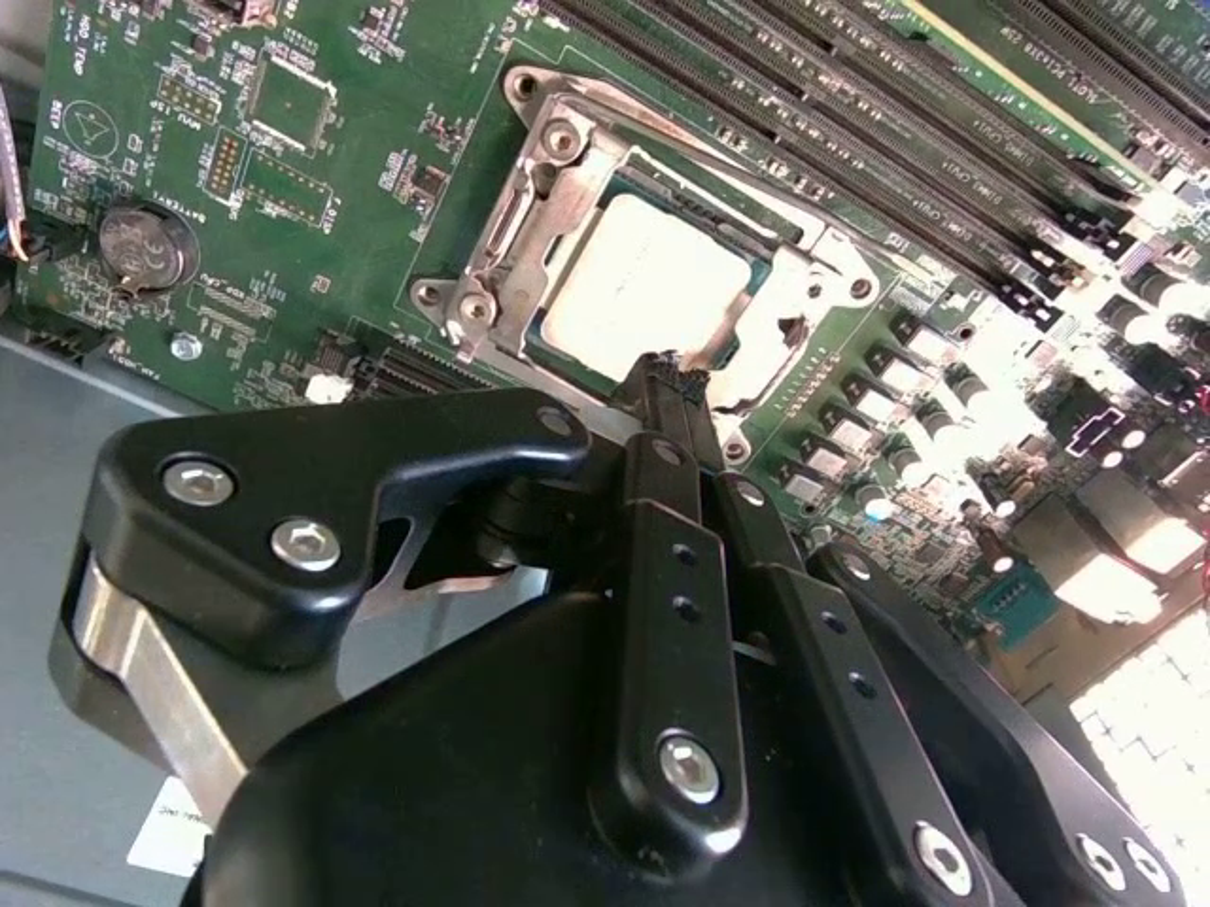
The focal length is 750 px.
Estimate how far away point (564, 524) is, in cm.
11.1
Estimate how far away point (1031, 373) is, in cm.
20.0
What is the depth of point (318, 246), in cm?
18.6
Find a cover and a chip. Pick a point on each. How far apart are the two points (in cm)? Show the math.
Cover: at (566, 212), depth ≈ 17.3 cm
Chip: at (634, 284), depth ≈ 18.0 cm
Offset in the image plane ≈ 2.2 cm
Depth offset = 18.0 − 17.3 = 0.7 cm
Straight-line distance = √(offset in the image plane² + depth offset²) = √(2.2² + 0.7²) = 2.3 cm
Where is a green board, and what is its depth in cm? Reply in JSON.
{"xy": [246, 114], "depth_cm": 17.0}
